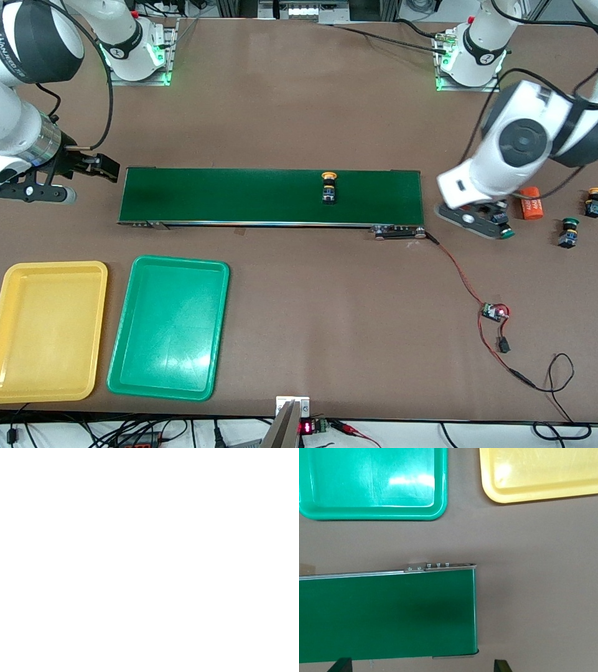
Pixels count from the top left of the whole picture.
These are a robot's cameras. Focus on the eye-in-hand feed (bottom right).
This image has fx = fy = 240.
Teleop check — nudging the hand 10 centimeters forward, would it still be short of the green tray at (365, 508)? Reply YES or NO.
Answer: YES
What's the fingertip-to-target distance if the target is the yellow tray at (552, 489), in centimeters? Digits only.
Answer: 36.6
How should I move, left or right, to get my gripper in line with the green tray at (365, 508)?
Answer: left
